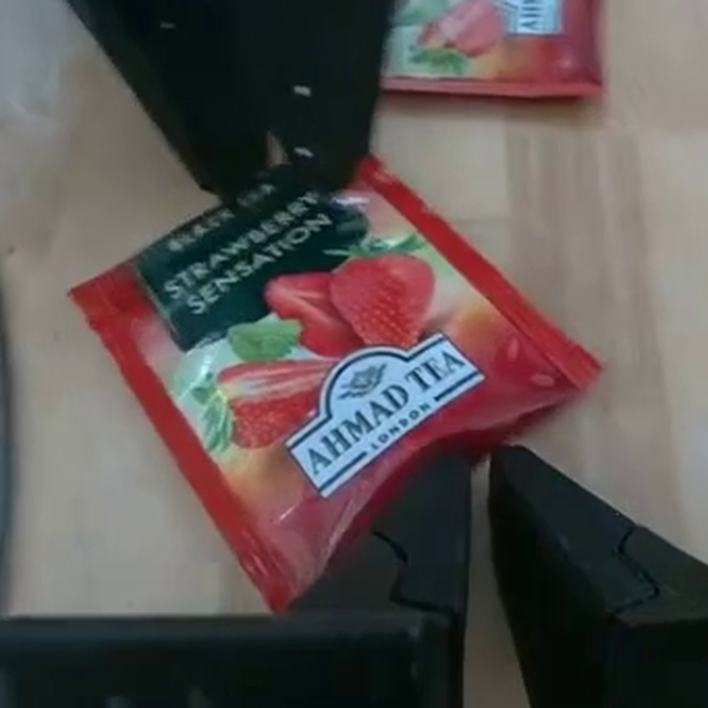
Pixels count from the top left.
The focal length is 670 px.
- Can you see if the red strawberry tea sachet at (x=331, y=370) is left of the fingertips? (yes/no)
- Yes.
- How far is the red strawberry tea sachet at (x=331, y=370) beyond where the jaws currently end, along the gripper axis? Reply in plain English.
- Along where the gripper points, the separation between its tips and the red strawberry tea sachet at (x=331, y=370) is 0.5 cm.
